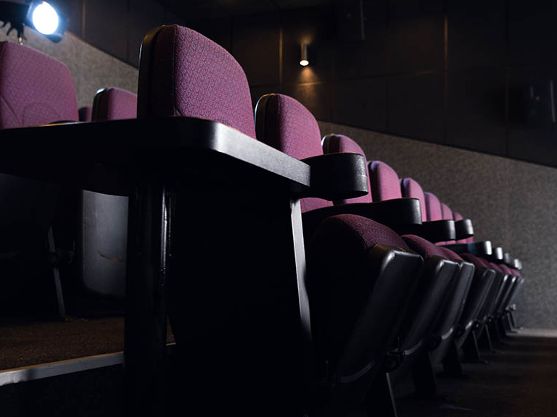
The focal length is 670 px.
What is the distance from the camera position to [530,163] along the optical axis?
525cm

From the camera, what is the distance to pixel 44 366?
82 cm

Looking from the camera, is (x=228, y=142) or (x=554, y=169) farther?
(x=554, y=169)

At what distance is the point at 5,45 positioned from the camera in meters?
1.58

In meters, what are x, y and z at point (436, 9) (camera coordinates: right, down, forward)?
(1.31, -1.66, 5.51)

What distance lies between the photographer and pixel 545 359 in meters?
3.10

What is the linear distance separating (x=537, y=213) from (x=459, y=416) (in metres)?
4.01

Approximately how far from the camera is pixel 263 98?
115cm

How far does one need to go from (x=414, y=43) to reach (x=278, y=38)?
1.20m

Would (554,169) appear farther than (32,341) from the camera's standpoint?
Yes

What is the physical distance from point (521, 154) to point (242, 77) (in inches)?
187

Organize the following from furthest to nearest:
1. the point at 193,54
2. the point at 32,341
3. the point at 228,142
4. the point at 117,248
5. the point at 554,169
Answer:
the point at 554,169, the point at 117,248, the point at 32,341, the point at 193,54, the point at 228,142

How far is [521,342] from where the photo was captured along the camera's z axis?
4067mm

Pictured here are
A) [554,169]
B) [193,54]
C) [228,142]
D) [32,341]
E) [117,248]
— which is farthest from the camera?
[554,169]

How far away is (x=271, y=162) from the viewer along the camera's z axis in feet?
2.46

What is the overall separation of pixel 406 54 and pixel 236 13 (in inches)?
62.5

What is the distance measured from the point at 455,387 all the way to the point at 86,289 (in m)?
1.21

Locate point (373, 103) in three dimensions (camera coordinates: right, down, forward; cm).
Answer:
(80, -89, 560)

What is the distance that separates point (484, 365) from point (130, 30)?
12.3 ft

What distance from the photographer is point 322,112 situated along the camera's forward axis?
571 centimetres

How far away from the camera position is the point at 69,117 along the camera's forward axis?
1.93 meters

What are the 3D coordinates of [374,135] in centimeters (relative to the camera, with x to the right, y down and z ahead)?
(81, -61, 559)

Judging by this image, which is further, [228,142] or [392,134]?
[392,134]
